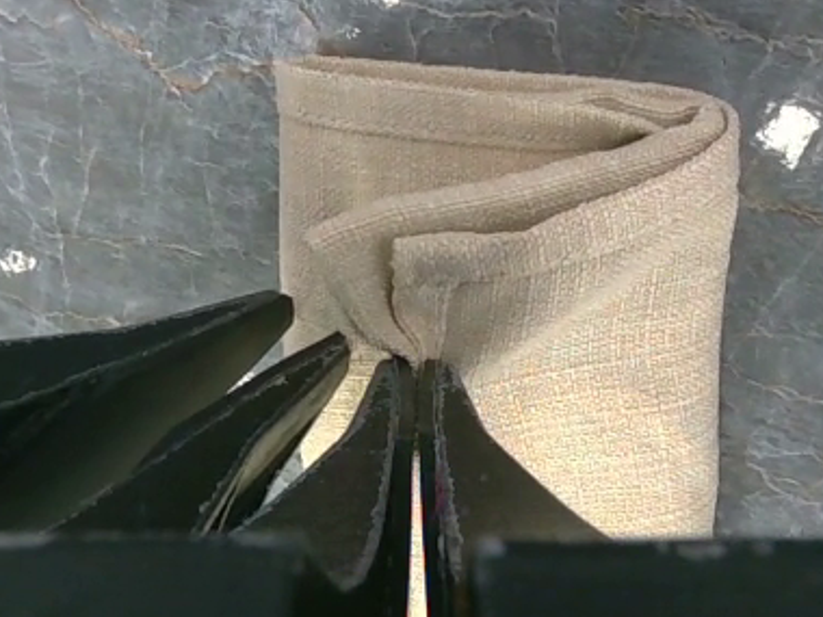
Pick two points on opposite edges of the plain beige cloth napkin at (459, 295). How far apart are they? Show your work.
Physical size: about 8.6 cm
Endpoints: (282, 283), (719, 314)
Size in the image = sqrt((719 - 282)^2 + (314 - 283)^2) = 438 px
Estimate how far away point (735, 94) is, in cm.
15.4
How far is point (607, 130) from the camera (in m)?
0.143
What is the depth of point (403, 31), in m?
0.166
